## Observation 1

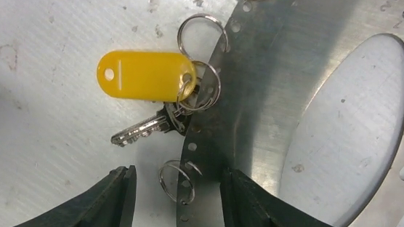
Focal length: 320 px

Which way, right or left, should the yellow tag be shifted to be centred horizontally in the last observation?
right

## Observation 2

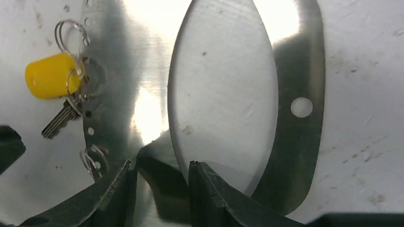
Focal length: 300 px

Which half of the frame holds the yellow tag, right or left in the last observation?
left

